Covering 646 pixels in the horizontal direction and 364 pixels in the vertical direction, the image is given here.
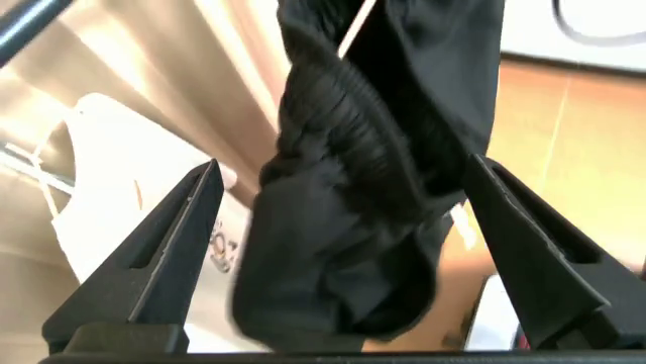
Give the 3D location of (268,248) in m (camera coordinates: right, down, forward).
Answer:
(-0.032, 0.041, 0.201)

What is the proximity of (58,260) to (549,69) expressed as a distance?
180.1cm

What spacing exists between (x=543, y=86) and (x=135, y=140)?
1.570 meters

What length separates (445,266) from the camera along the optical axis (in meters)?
1.156

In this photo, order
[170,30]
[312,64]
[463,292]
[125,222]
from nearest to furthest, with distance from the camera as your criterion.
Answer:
1. [312,64]
2. [125,222]
3. [170,30]
4. [463,292]

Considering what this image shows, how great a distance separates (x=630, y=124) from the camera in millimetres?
1230

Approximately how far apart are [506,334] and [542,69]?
1191mm

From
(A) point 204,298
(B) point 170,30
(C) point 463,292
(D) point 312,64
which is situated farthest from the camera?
(C) point 463,292

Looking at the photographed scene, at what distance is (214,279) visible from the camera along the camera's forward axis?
18.92 inches

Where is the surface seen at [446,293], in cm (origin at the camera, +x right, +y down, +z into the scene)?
(42.7, 38.4, 111.7)

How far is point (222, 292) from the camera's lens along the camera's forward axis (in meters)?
0.486

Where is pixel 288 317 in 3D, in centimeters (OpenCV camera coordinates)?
(-2.4, 9.7, 23.2)

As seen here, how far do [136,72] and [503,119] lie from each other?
1.363 m

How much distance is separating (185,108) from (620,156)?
146.9cm

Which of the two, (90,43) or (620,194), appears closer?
(90,43)

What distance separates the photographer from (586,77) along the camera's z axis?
4.477 feet

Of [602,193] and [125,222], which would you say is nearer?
[125,222]

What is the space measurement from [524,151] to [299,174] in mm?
1375

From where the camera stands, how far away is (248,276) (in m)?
0.201

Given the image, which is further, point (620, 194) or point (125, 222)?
point (620, 194)

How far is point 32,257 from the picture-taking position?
48.8 centimetres

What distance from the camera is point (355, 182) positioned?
23.2 centimetres

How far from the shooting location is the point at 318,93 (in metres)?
0.199
